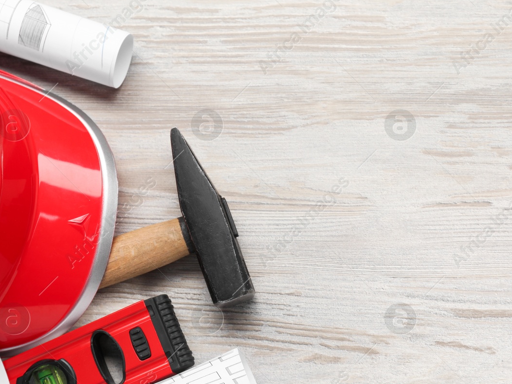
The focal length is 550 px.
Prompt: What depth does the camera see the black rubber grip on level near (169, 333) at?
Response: 351 mm

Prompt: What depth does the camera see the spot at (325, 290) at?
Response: 379 mm

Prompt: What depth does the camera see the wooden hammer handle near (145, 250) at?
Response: 352 mm

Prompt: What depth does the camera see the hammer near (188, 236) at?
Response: 352 mm

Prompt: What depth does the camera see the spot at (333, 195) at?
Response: 386 mm

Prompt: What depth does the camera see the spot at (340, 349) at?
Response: 374 mm

